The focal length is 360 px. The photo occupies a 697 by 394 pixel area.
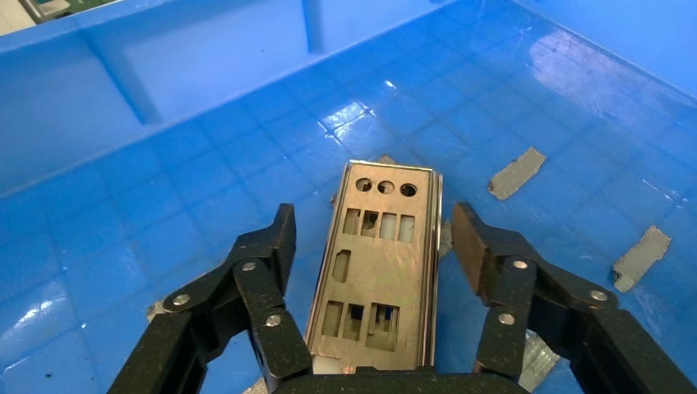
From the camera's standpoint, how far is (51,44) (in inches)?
6.25

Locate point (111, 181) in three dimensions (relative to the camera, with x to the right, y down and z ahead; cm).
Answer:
(-13.0, -1.1, 19.4)

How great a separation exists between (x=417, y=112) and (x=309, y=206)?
9.5 cm

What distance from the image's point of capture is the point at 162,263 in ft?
0.553

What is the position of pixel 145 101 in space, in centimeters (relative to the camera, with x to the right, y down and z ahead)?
(-11.4, -5.6, 19.9)

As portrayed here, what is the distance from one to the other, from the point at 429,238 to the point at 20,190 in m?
0.215

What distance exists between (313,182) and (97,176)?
12.0cm

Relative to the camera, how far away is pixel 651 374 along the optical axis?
0.076 m

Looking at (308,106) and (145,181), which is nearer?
(145,181)

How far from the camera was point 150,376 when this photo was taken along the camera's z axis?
7.7 centimetres

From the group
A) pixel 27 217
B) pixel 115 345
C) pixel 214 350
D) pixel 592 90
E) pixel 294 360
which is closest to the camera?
pixel 294 360

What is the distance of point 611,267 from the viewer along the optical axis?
0.169 meters

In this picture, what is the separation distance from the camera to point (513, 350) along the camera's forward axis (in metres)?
0.081

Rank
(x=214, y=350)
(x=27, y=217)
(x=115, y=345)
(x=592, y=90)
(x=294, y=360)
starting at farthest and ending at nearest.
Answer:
1. (x=592, y=90)
2. (x=27, y=217)
3. (x=115, y=345)
4. (x=214, y=350)
5. (x=294, y=360)

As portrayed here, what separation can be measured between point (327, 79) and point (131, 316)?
178 millimetres

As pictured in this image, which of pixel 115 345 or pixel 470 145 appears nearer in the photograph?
pixel 115 345

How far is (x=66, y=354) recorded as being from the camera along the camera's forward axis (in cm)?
14.6

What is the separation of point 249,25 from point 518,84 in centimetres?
17.7

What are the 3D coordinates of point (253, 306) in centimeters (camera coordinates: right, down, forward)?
(-2.6, 2.9, 9.7)

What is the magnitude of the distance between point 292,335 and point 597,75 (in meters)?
0.272

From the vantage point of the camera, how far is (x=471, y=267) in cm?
14.2

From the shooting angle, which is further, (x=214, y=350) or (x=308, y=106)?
(x=308, y=106)

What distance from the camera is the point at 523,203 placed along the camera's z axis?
7.42 inches
